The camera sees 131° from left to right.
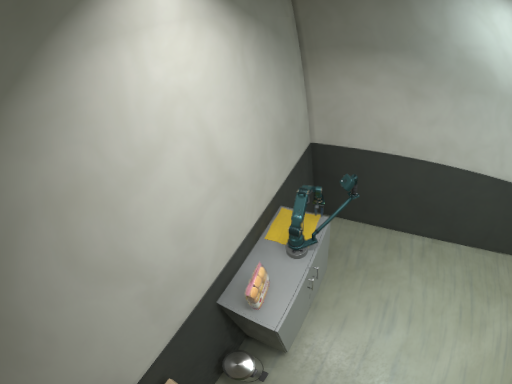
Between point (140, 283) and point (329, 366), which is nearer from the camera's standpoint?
point (140, 283)

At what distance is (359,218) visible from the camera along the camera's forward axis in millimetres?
2469

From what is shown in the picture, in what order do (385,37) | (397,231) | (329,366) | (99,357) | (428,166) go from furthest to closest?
1. (397,231)
2. (428,166)
3. (329,366)
4. (385,37)
5. (99,357)

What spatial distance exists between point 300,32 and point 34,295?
2230 millimetres

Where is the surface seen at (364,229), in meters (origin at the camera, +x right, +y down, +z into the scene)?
(1.283, 0.443, 2.414)

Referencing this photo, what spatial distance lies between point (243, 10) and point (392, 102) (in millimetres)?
1337

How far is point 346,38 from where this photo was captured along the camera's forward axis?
135.8cm

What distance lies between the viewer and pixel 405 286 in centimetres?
174.6

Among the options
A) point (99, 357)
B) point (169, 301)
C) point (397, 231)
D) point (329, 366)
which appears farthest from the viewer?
point (397, 231)

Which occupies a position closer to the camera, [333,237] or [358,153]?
[358,153]

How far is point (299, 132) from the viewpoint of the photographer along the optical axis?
74.30 inches

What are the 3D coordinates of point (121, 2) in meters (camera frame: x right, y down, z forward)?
(-0.433, -0.609, 0.442)

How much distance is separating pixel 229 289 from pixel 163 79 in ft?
3.915

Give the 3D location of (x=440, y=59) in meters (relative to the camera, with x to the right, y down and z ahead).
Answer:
(1.365, -0.980, 1.047)

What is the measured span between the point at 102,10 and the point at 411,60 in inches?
73.59

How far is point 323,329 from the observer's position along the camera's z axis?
5.494 ft

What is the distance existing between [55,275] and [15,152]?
380 millimetres

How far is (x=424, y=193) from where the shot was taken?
180.0 centimetres

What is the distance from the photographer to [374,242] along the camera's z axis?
2243 millimetres

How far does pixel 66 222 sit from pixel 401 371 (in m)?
2.358

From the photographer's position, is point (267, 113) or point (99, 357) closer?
point (99, 357)

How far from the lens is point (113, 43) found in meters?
0.486

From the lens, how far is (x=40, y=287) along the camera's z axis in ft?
1.332
